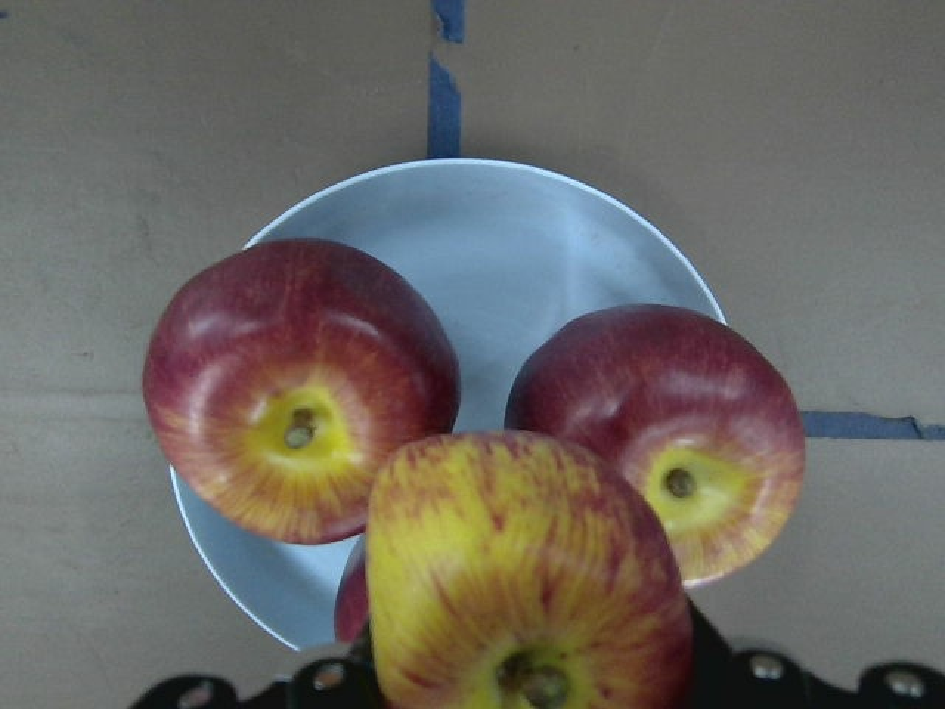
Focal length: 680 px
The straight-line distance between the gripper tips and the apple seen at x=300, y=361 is 7.7cm.
